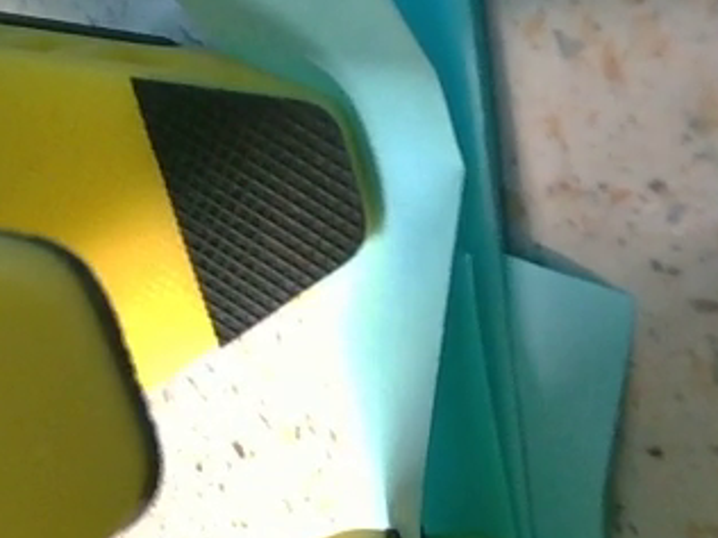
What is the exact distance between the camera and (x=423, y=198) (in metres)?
0.081

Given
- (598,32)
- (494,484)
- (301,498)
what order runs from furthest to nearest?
1. (301,498)
2. (494,484)
3. (598,32)

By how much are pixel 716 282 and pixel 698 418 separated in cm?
1.1

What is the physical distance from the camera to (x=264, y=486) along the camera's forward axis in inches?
5.63

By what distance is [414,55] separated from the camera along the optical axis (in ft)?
0.251

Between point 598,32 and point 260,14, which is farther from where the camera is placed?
point 260,14

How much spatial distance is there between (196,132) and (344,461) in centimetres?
5.0

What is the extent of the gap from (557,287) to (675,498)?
0.062ft

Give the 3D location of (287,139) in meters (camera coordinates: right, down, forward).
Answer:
(-0.007, -0.013, 0.087)

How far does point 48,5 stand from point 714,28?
143mm

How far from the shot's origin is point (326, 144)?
8.6 centimetres

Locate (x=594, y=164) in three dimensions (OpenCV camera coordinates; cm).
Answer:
(1.8, -0.8, 6.7)

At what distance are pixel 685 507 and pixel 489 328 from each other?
2.2 centimetres

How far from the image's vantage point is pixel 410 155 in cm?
8.1

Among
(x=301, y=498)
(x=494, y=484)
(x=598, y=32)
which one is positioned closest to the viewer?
(x=598, y=32)

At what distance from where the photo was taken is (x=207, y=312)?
3.73 inches

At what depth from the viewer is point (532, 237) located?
75mm

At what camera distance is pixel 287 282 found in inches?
3.63

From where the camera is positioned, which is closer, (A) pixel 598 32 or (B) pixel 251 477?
(A) pixel 598 32

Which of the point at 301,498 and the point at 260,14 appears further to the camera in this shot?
the point at 301,498

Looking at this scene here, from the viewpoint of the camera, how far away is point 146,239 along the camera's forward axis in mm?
92

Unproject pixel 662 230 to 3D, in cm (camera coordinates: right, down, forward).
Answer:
(2.2, -0.3, 6.3)

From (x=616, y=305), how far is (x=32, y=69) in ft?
0.196
